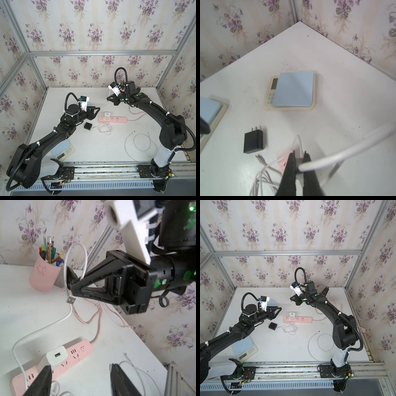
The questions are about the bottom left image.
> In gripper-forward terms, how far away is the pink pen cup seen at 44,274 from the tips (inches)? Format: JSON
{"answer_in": 13.8}
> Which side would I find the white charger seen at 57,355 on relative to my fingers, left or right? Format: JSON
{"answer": "left"}
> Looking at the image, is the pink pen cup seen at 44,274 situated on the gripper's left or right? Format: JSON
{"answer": "left"}
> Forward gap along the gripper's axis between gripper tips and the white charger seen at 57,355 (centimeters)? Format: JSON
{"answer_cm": 11.1}
